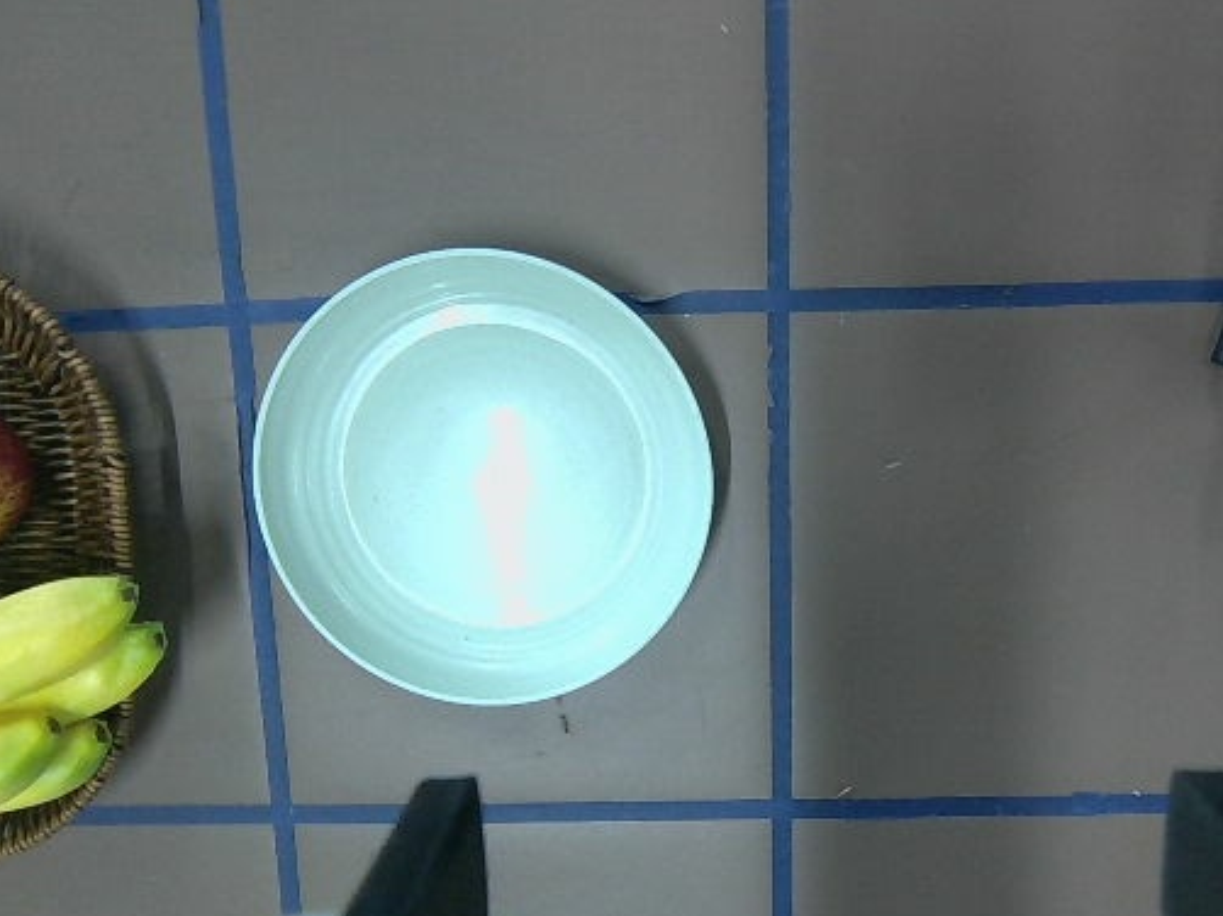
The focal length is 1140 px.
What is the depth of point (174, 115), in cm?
48.5
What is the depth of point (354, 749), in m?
0.535
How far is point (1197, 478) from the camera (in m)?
0.507
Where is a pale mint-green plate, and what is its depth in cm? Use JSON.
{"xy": [486, 476], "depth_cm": 50.5}
